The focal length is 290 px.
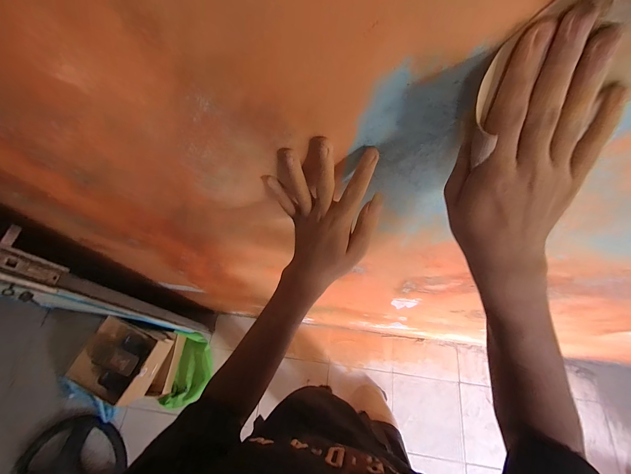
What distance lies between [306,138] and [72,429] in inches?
69.92

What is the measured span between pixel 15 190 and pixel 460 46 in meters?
0.63

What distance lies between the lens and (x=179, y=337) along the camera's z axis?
4.529ft

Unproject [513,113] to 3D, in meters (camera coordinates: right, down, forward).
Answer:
(0.127, -0.079, 0.184)

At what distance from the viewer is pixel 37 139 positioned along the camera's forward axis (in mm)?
337

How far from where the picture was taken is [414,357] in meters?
1.38

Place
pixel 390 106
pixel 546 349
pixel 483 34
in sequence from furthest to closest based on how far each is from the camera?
pixel 546 349 → pixel 390 106 → pixel 483 34

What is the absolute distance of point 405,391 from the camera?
132.6 cm

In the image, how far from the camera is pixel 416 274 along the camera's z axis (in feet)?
1.84

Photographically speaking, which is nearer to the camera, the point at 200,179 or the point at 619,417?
the point at 200,179

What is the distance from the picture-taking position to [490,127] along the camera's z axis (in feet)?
0.65

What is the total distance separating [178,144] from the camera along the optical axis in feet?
0.99

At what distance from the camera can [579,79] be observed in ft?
0.56

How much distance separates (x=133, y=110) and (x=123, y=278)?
0.96 metres

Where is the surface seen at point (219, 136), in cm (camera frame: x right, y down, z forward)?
(-9.5, -9.9, 28.4)

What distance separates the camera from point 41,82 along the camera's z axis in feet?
0.84

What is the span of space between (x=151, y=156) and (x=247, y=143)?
0.408 ft

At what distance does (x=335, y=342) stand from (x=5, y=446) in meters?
1.63

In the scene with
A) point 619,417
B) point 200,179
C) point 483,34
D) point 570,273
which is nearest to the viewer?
point 483,34

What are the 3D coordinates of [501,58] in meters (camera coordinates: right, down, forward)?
(0.114, -0.110, 0.177)

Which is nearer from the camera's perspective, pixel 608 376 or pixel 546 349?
pixel 546 349

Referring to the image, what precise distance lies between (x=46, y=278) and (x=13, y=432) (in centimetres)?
146.9

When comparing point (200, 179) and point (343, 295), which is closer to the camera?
point (200, 179)
